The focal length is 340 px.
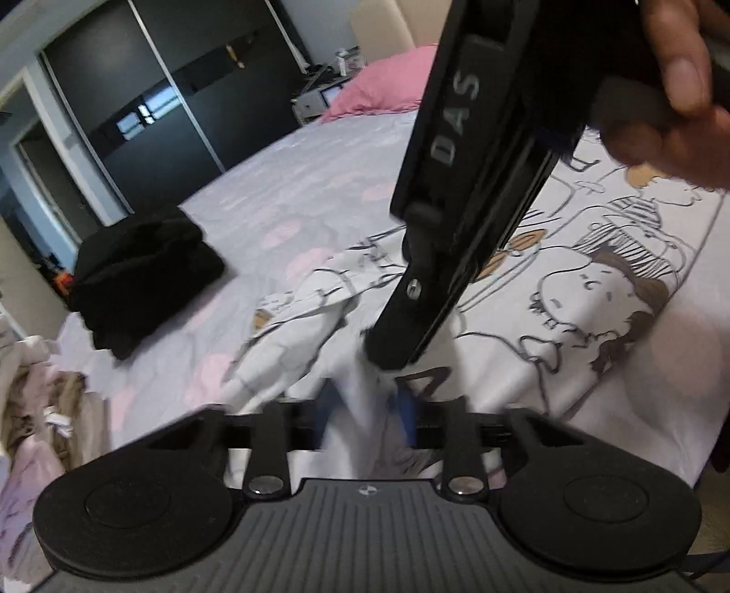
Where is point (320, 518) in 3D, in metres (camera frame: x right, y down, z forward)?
(-0.009, 0.038, 0.052)

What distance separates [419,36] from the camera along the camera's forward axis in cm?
117.6

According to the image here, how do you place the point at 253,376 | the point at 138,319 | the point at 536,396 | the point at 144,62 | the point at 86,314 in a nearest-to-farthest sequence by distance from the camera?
1. the point at 536,396
2. the point at 253,376
3. the point at 86,314
4. the point at 138,319
5. the point at 144,62

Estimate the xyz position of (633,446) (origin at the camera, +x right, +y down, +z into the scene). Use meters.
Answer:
(0.156, 0.083, 0.141)

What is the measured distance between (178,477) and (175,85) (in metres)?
2.703

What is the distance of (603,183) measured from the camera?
12.09 inches

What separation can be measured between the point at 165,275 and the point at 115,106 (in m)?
2.337

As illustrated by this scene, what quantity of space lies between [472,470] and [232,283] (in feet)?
1.548

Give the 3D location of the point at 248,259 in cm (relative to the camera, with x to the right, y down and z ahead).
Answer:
(-19.0, -7.3, 51.7)

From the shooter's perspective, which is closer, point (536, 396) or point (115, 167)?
point (536, 396)

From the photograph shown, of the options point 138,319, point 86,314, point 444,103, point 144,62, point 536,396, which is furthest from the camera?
point 144,62

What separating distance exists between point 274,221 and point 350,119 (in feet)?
2.600

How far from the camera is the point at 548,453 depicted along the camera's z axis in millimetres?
65

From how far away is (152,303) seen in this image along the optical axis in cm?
43.6

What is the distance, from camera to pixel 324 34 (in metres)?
1.815

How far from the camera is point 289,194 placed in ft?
2.297

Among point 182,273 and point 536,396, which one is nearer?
point 536,396

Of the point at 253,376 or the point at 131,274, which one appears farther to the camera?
the point at 131,274

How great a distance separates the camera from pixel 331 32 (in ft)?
5.721

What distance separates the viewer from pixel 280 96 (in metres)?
2.165

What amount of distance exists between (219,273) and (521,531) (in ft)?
1.753

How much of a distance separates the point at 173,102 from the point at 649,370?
273.7cm

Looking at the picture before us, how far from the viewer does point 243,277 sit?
18.86 inches
